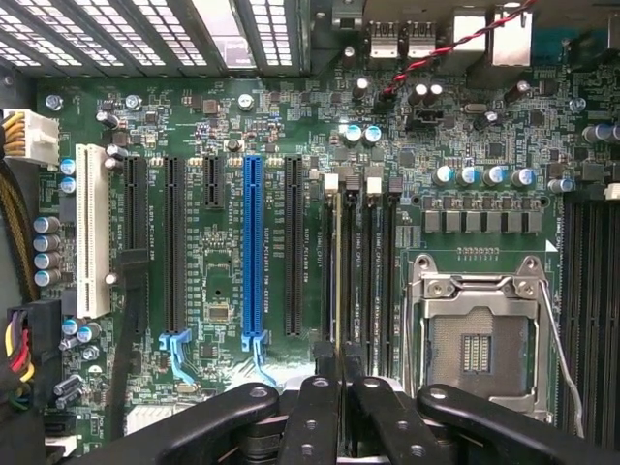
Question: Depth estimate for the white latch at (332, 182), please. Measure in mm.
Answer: 179mm or so.

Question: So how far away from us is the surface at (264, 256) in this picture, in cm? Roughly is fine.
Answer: 20cm from the camera.

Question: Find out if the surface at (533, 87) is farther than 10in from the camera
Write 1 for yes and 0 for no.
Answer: 0

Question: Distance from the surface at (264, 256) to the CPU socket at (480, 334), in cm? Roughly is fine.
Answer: Just about 12cm.

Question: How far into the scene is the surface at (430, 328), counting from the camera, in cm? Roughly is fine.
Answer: Roughly 20cm from the viewpoint.

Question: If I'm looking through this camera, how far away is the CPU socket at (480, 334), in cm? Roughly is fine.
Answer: The camera is 20cm from the CPU socket at (480, 334).

